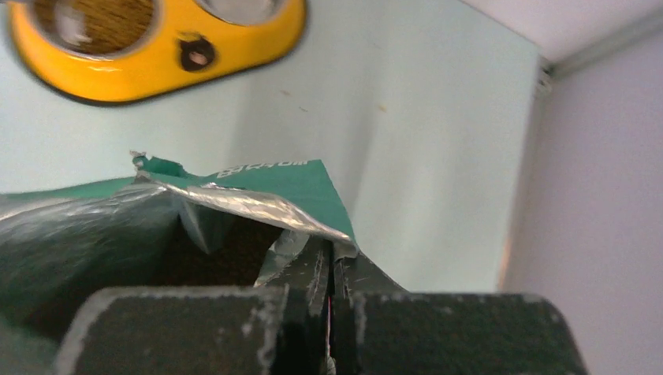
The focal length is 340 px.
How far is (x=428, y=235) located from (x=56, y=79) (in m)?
0.535

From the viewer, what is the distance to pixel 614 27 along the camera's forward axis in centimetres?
57.4

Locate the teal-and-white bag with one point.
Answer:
(256, 184)

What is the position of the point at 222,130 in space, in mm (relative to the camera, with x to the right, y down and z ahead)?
(-148, -77, 461)

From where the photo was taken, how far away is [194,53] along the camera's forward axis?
0.425 m

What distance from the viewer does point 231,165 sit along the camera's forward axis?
0.458 m

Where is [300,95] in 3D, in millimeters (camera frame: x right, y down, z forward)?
(-45, -135, 500)

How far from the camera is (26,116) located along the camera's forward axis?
1.301 ft

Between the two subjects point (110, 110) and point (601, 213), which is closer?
point (110, 110)

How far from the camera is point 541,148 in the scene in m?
0.651

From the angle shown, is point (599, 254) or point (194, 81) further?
point (599, 254)

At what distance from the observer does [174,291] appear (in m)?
0.035

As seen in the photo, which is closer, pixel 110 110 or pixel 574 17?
pixel 110 110

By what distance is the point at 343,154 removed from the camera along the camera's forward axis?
0.507 metres

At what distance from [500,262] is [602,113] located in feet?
1.019

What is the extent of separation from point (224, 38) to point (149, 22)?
9.0 cm

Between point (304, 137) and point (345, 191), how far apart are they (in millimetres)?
99

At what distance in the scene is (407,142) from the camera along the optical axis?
542 mm
